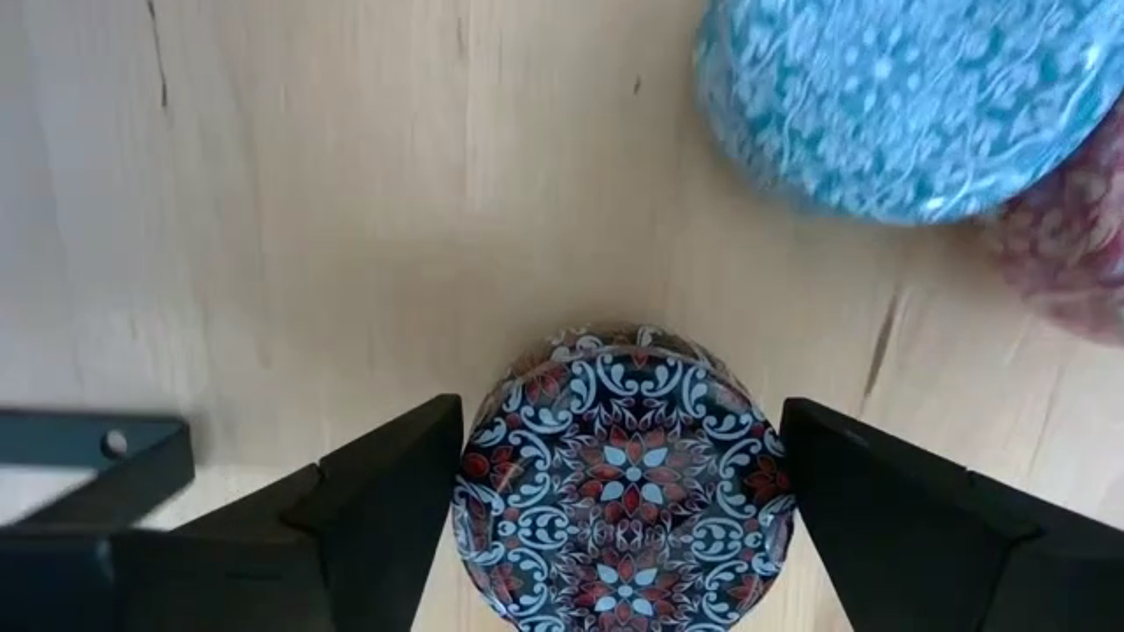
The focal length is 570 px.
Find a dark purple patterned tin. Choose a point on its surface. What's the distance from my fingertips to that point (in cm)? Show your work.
Where the fingertips would meet: at (619, 421), depth ~ 11.0 cm
Dark purple patterned tin: at (626, 474), depth ~ 9.7 cm
Forward = object depth - fingertip depth = 9.7 - 11.0 = -1.3 cm
Right of the fingertips ~ 0.0 cm
Down from the fingertips ~ 0.7 cm
Straight-line distance = sqrt(forward**2 + right**2 + down**2) = sqrt((-1.3)**2 + 0.0**2 + 0.7**2) = 1.5 cm
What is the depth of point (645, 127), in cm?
12.0
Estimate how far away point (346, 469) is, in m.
0.073
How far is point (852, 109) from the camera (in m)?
0.082
